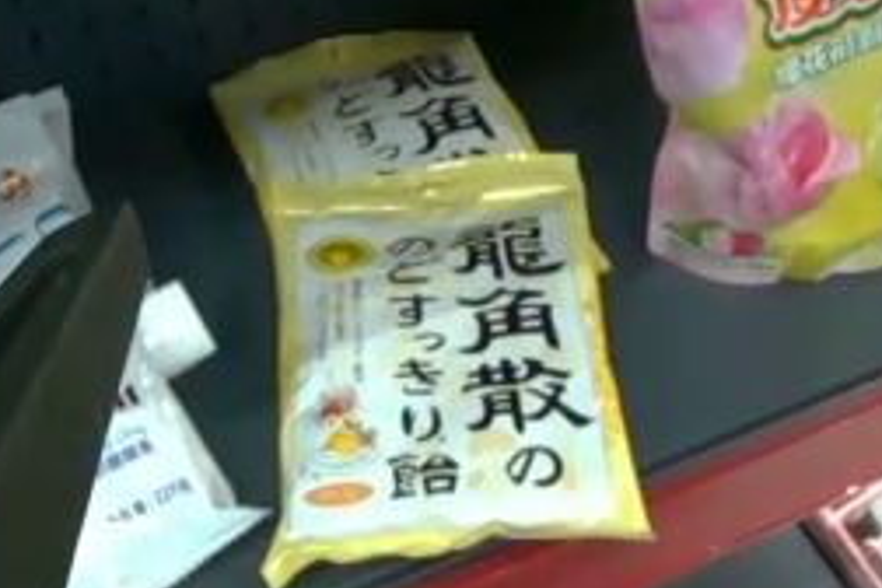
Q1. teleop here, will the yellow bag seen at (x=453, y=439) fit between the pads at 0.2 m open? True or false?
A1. true

